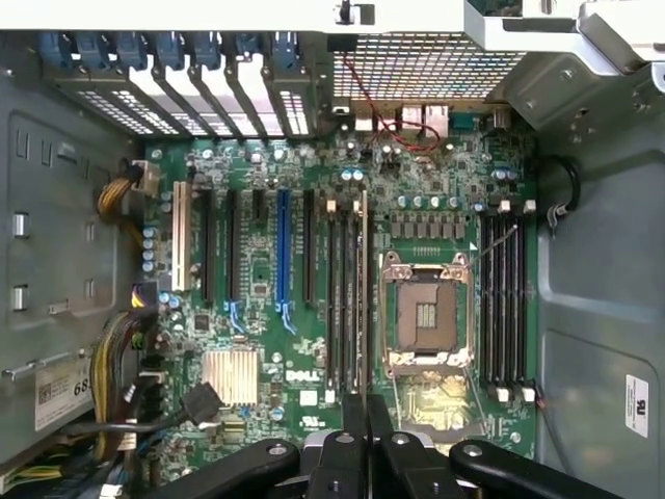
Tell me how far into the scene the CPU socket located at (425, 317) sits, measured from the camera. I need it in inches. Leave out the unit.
13.1

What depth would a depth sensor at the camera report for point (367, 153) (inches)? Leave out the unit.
12.5

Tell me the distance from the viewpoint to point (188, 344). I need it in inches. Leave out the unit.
13.0

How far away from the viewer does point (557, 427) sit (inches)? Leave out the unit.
11.9

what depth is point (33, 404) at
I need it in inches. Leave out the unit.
8.9

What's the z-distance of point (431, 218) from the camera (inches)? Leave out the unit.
13.1

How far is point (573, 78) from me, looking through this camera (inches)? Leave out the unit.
8.6

